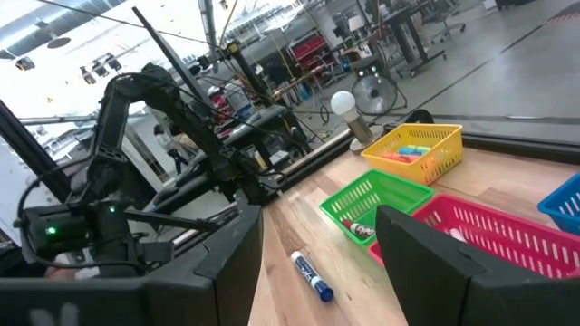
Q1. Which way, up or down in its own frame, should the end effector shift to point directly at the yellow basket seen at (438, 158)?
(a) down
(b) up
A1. a

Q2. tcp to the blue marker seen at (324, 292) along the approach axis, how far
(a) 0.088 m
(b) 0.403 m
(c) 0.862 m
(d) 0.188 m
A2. d

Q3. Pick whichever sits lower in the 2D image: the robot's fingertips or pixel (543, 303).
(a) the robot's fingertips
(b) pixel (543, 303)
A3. b

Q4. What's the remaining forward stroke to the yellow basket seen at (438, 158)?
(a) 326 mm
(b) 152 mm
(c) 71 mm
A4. a

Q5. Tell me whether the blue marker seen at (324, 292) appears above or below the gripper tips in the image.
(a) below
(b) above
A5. a

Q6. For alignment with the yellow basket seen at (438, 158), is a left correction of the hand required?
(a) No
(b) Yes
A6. a

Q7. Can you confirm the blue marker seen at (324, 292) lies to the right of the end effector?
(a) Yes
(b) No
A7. a

